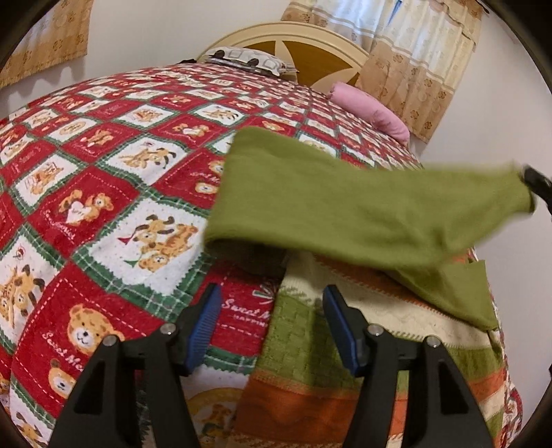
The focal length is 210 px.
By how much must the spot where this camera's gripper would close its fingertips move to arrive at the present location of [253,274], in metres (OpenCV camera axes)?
(-0.010, -0.011, 0.000)

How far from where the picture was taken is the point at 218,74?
2.362ft

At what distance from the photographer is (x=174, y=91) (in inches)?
13.83

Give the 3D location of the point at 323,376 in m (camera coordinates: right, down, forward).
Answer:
(0.028, 0.074, 0.091)

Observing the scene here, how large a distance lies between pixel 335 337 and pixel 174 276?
0.300ft

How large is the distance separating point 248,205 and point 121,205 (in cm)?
10.7

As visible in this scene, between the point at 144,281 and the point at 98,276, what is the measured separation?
0.031 meters

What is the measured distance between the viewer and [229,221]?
113 millimetres

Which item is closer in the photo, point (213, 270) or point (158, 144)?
point (213, 270)

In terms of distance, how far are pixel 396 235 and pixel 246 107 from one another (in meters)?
0.405

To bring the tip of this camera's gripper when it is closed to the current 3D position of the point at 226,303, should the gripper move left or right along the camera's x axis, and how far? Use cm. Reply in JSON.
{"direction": "left", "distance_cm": 2.4}

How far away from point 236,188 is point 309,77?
163.3 centimetres

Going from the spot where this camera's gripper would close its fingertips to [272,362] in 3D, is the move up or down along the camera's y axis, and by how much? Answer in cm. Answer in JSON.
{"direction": "down", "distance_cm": 2.4}

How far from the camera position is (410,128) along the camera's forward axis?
1.232 meters

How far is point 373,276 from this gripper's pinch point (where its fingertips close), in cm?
9.1

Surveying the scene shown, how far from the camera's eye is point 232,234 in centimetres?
11.1

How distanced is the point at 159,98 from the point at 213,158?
0.254 m

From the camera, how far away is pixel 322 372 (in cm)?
9.2

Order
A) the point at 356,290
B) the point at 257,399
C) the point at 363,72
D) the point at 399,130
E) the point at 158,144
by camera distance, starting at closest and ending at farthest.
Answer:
the point at 257,399
the point at 356,290
the point at 158,144
the point at 399,130
the point at 363,72

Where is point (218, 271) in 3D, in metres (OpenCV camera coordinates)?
(-0.031, 0.022, 0.125)

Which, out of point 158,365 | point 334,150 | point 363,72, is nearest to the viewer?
point 158,365

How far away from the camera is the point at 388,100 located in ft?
3.791

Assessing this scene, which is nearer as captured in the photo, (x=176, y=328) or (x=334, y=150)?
(x=176, y=328)

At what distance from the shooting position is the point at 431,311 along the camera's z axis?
0.509 ft

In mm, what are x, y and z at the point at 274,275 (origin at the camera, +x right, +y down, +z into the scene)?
(3, 25, 134)

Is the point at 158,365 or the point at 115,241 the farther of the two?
the point at 115,241

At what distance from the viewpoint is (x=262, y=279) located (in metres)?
0.131
